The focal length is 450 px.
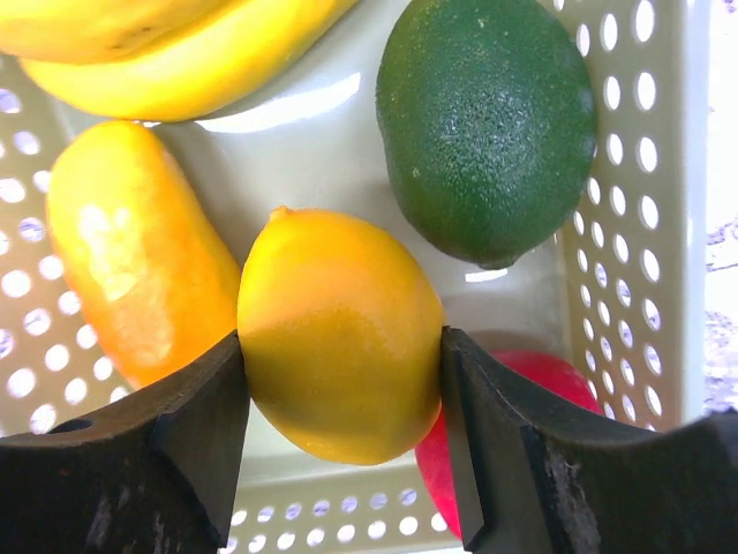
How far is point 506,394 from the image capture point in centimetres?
8.8

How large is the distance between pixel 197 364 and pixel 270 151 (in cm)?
10.4

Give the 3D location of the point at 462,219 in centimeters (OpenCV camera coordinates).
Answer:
(2.6, -1.7, 13.0)

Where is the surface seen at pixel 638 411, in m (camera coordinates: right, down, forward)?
(0.090, 0.044, 0.151)

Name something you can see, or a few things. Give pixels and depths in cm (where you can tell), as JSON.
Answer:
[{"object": "red apple", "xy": [531, 369]}, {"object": "yellow lemon", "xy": [340, 335], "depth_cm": 11.8}, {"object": "dark green fruit", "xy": [484, 121], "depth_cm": 11.6}, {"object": "banana", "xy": [174, 47], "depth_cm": 13.3}, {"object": "orange fruit", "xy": [128, 255], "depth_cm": 15.1}]

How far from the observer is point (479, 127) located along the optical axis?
116 mm

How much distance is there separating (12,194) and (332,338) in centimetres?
13.0

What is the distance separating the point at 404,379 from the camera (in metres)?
0.123

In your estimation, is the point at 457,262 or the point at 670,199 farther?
the point at 457,262

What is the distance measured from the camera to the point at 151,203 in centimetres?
15.2

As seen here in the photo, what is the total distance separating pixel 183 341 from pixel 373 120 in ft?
0.358

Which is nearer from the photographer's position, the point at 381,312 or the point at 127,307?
the point at 381,312

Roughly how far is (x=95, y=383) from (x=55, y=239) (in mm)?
59

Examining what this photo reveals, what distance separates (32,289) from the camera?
0.157m

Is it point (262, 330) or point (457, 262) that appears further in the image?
point (457, 262)

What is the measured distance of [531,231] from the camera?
0.435 ft

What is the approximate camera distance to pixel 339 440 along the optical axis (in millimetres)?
127

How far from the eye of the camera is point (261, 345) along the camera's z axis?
12.1cm
